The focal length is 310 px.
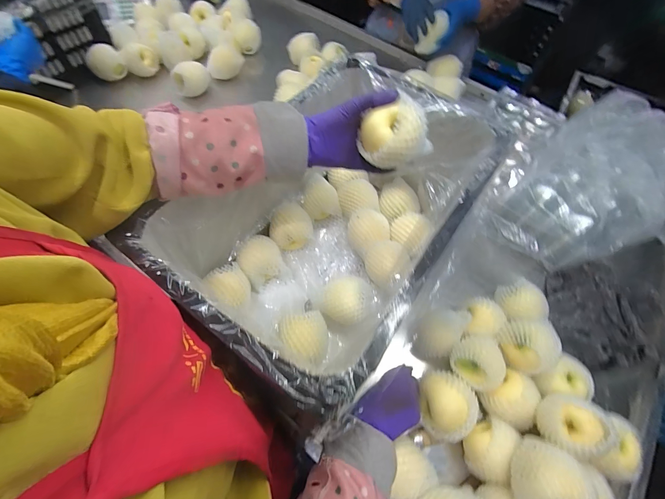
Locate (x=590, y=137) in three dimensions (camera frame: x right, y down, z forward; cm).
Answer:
(60.0, -26.0, 71.8)

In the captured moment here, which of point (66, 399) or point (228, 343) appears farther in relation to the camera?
point (228, 343)

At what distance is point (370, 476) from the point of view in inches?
13.97

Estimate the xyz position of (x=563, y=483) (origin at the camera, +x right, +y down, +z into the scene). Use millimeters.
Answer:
(268, 272, 359)

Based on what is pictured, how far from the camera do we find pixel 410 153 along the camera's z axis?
1.281 ft

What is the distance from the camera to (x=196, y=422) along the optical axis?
23.8 cm

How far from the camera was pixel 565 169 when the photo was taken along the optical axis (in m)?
0.663

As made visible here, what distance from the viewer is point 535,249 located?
665 millimetres

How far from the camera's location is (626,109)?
71.3 centimetres

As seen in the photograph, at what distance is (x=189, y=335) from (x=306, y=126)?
27.4 cm

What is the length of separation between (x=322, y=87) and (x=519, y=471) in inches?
24.40

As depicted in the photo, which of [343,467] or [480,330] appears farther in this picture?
[480,330]

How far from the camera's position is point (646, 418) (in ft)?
1.741

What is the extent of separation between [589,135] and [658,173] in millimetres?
156

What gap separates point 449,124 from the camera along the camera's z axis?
521mm

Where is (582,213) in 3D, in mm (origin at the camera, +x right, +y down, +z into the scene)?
(493, -71, 608)

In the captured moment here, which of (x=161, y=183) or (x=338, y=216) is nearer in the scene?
(x=161, y=183)

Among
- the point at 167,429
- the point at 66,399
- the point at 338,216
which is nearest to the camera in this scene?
the point at 66,399

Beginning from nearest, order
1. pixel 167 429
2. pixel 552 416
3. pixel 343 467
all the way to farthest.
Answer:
pixel 167 429 < pixel 343 467 < pixel 552 416

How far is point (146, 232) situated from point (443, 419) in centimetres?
48.3

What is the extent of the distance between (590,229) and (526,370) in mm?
322

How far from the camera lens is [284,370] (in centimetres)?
29.7

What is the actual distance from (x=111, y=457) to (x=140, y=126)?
309mm
